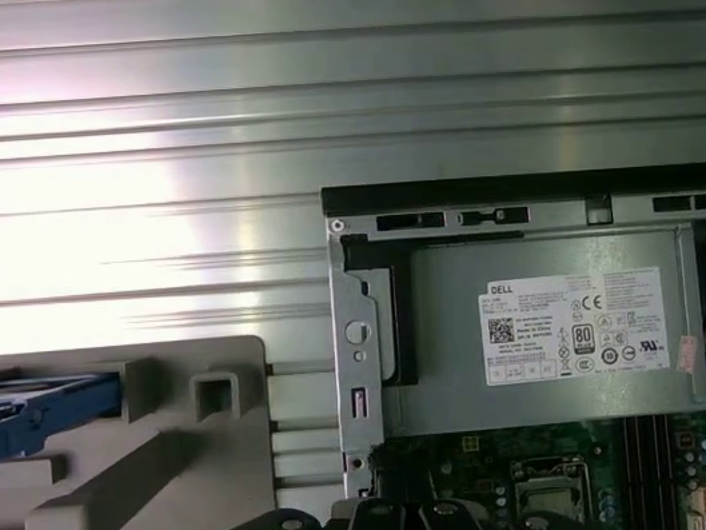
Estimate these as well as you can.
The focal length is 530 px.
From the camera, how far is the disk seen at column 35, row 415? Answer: 244 millimeters
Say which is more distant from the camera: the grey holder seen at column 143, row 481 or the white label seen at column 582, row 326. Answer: the grey holder
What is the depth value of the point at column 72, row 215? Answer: 380 millimeters
